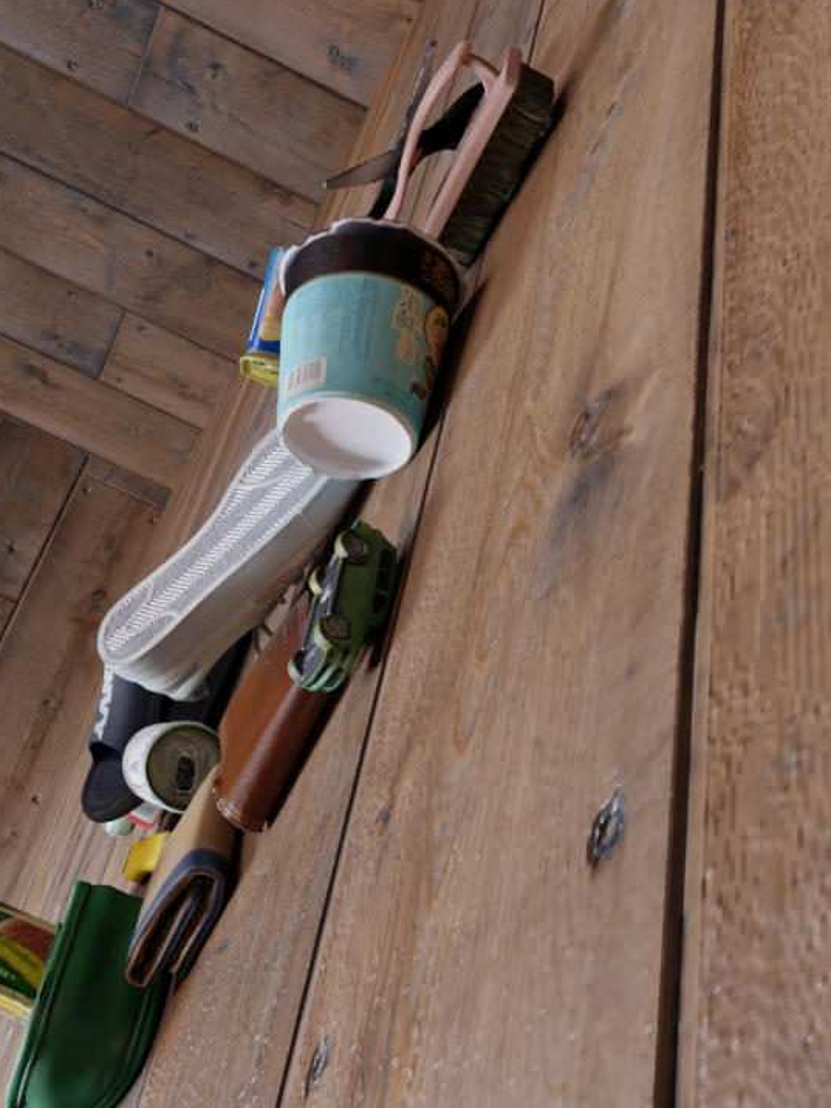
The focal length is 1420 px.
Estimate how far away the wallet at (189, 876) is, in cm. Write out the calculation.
Opposite edges: (219, 766), (146, 987)
Actual size parallel to the image plane ≈ 13.1 cm
Apparent size = sqrt((219 - 146)^2 + (987 - 766)^2) = 233 px
Depth = focal length * actual size / apparent size = 1420 * 13.1 / 233 = 79.8 cm
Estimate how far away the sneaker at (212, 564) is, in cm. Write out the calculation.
Opposite edges: (314, 471), (126, 681)
Actual size parallel to the image plane ≈ 18.5 cm
Apparent size = sqrt((314 - 126)^2 + (681 - 471)^2) = 282 px
Depth = focal length * actual size / apparent size = 1420 * 18.5 / 282 = 93.2 cm
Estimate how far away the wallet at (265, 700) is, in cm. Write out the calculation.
Opposite edges: (309, 607), (218, 807)
Actual size parallel to the image plane ≈ 11.9 cm
Apparent size = sqrt((309 - 218)^2 + (807 - 607)^2) = 220 px
Depth = focal length * actual size / apparent size = 1420 * 11.9 / 220 = 76.8 cm
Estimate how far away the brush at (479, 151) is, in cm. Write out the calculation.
Opposite edges: (519, 51), (421, 235)
Actual size parallel to the image plane ≈ 12.7 cm
Apparent size = sqrt((519 - 421)^2 + (235 - 51)^2) = 208 px
Depth = focal length * actual size / apparent size = 1420 * 12.7 / 208 = 86.7 cm
